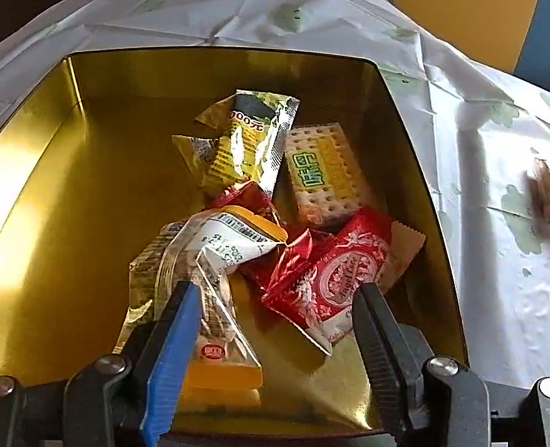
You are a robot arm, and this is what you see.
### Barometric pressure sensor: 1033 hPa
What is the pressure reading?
The pressure reading is 1033 hPa.

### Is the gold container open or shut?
Open at the top

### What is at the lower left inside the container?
It is a crumpled, partly clear packet with an orange edge.

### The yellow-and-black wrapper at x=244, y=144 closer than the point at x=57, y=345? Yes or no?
No

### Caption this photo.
A robot gripper reaches over a gold-lined container holding a few colourful snack packets.

